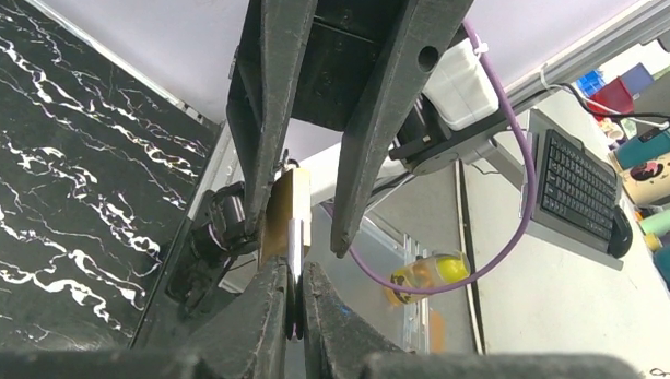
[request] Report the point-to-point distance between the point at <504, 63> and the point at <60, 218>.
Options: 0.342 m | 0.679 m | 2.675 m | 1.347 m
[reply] 0.679 m
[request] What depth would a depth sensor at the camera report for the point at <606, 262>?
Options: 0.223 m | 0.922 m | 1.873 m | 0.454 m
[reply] 0.922 m
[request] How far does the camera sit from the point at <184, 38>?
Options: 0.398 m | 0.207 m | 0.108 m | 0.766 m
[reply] 0.766 m
